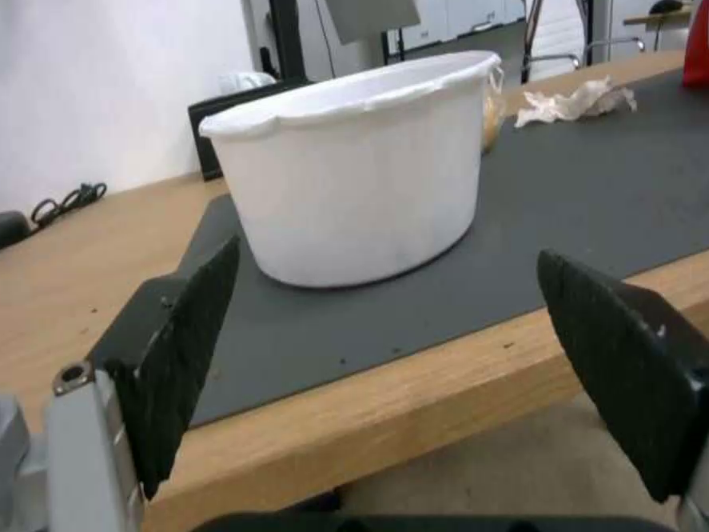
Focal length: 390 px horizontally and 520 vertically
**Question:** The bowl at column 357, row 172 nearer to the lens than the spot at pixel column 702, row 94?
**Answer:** Yes

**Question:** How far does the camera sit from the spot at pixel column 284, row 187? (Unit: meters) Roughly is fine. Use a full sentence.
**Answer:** The z-distance from the camera to the spot at pixel column 284, row 187 is 0.23m.

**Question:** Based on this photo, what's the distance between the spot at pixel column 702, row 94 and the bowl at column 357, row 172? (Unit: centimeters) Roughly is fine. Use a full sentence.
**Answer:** The distance separating the spot at pixel column 702, row 94 and the bowl at column 357, row 172 is roughly 52cm.

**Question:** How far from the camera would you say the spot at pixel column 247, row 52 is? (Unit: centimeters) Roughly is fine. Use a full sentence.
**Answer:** Seen from the camera, the spot at pixel column 247, row 52 lies at a depth of 73cm.

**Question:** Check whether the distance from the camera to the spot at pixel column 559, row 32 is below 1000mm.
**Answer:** No

